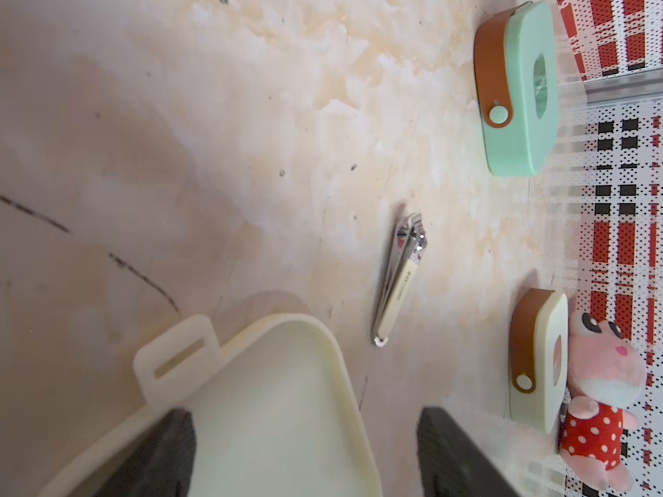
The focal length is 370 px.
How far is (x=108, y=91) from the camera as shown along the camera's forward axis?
7.8cm

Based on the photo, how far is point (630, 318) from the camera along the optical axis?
2.171 ft

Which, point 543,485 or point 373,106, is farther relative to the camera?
point 543,485

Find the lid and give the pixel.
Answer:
(255, 360)

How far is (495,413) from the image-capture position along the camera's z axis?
32.7 centimetres

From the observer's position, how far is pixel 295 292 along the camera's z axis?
13.2cm

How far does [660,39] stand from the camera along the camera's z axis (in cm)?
57.2

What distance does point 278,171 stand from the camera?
0.396ft

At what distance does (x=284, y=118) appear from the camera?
4.77 inches

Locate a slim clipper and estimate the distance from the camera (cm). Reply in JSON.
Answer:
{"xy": [397, 280], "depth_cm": 17.4}

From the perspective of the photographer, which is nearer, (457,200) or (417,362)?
(417,362)

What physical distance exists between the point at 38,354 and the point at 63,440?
0.02m

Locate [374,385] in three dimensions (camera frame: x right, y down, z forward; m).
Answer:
(0.019, 0.057, 0.177)

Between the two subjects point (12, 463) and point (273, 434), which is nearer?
point (12, 463)

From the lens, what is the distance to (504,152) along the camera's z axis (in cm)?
26.7

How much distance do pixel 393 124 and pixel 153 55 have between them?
0.12 meters

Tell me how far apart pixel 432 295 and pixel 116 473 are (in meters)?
0.18

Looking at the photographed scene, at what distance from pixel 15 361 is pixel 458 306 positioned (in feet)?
0.76

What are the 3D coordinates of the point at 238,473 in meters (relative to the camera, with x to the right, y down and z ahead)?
(-0.028, 0.062, 0.115)
